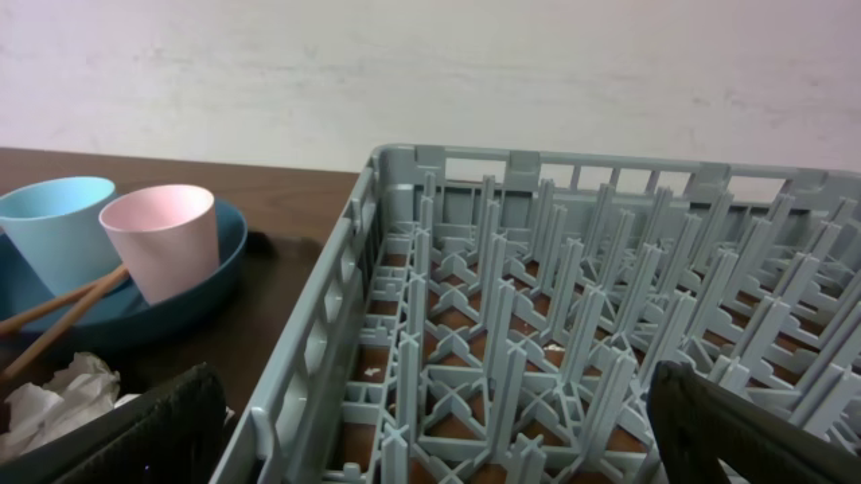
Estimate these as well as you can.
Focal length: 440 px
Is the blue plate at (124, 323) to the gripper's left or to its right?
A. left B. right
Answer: A.
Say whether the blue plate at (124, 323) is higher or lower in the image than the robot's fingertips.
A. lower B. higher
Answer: B.
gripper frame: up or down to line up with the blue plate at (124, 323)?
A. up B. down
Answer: B.
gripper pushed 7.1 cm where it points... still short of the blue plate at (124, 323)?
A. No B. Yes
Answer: B.
